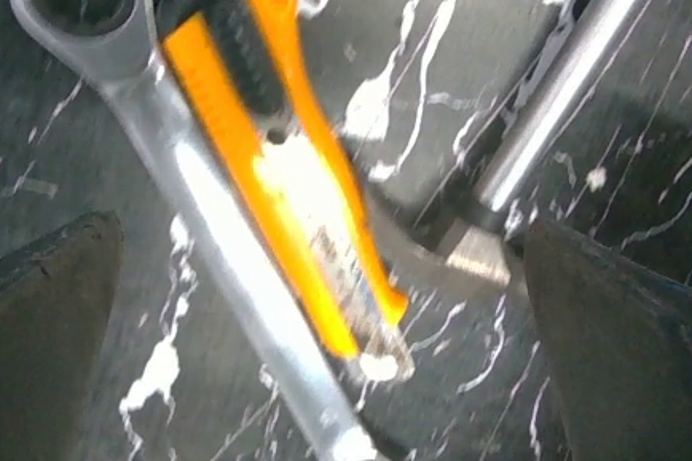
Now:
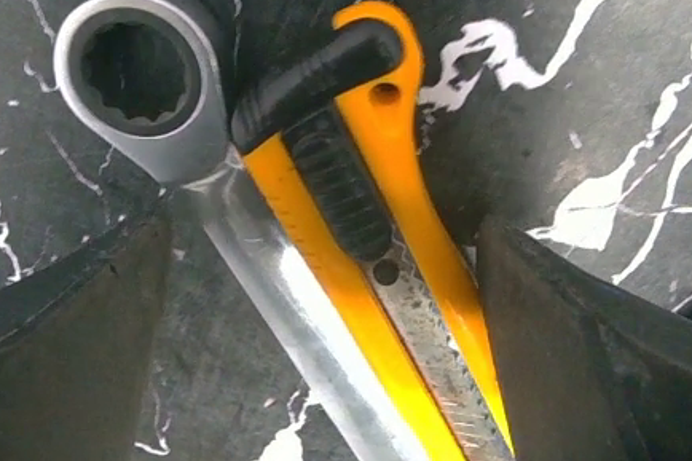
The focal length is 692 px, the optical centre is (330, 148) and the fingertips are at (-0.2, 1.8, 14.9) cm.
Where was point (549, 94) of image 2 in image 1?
[326, 18]
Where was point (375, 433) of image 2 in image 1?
[254, 315]
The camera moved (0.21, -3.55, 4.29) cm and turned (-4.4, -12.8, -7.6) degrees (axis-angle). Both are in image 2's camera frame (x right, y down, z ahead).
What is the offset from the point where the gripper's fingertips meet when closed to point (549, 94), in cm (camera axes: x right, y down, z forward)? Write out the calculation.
Match in image 1: (326, 18)
Lens distortion: small
Corrected for the turn = (326, 18) rotated by (4.4, 12.8, 7.6) degrees = (506, -31)
Shift in y = -31 − 94 = -125 px
Pixels from centre = -31 − 148 = -179 px
Depth = (focal length × move down − pixels from centre × move ahead) / shift = (692 × (-3.55) − (-179) × 4.29) / (-125) = (-2456.6 − (-767.91)) / (-125) = -1688.69 / (-125) = 13.5 cm
Right of the camera = (x − centre x) × depth / focal length = (549 − 330) × 13.5 / 692 = 4.3 cm
Down from the camera = (y − centre y) × depth / focal length = (94 − 148) × 13.5 / 692 = -1.1 cm
Offset = (right, down, depth) − fingertips = (4.3, -1.1, 13.5) − (-0.2, 1.8, 14.9) = (4.5, -2.9, -1.4) cm
Between the fingers? no
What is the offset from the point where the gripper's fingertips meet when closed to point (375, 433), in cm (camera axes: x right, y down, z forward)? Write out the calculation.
Match in image 1: (254, 315)
Lens distortion: small
Corrected for the turn = (254, 315) rotated by (4.4, 12.8, 7.6) degrees = (391, 258)
Shift in y = 258 − 433 = -175 px
Pixels from centre = 258 − 148 = 110 px
Depth = (focal length × move down − pixels from centre × move ahead) / shift = (692 × (-3.55) − 110 × 4.29) / (-175) = (-2456.6 − 471.9) / (-175) = -2928.5 / (-175) = 16.7 cm
Right of the camera = (x − centre x) × depth / focal length = (375 − 330) × 16.7 / 692 = 1.1 cm
Down from the camera = (y − centre y) × depth / focal length = (433 − 148) × 16.7 / 692 = 6.9 cm
Offset = (right, down, depth) − fingertips = (1.1, 6.9, 16.7) − (-0.2, 1.8, 14.9) = (1.3, 5.1, 1.8) cm
Between the fingers? no
